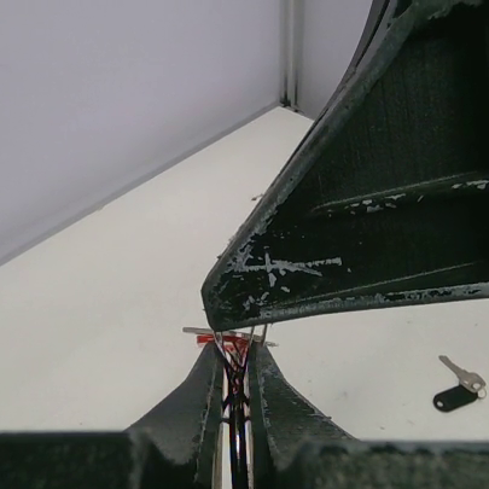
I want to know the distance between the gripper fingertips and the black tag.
41.0 cm.
